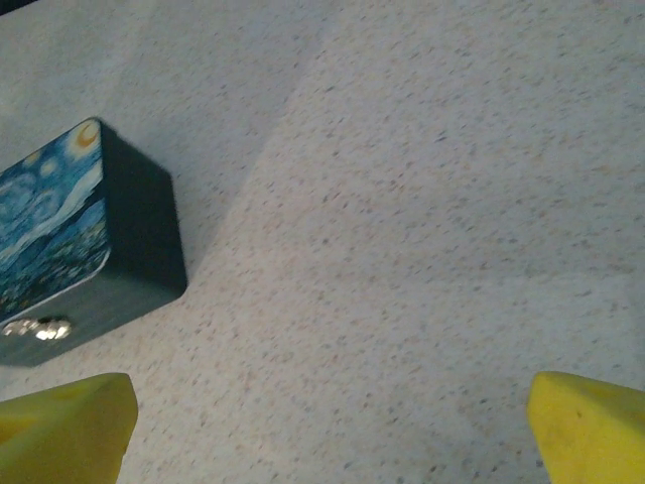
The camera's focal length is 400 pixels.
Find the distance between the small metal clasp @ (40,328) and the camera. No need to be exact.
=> 0.26 meters
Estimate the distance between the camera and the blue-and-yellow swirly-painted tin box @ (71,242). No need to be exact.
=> 0.24 meters
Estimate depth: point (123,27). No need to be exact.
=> 0.46 meters
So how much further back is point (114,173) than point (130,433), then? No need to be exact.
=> 0.17 meters
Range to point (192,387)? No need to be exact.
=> 0.26 meters
